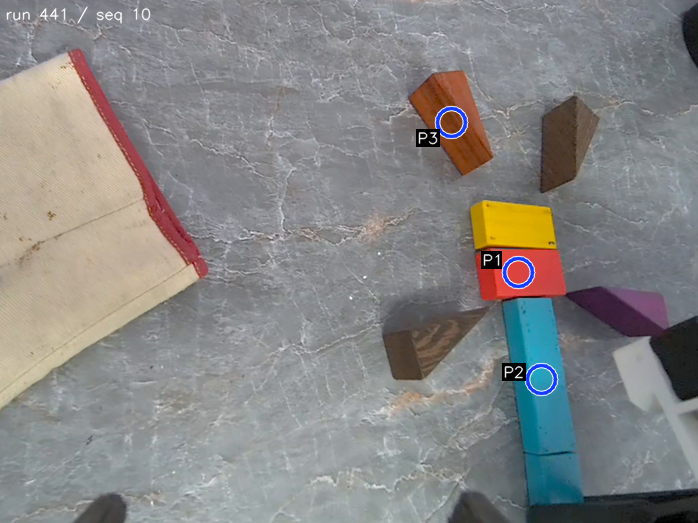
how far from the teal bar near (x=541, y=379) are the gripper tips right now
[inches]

10.1in

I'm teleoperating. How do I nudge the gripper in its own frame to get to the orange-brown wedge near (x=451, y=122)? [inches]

4.5in to the right; 0.9in up; 9.9in forward

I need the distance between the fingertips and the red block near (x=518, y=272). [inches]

10.4in

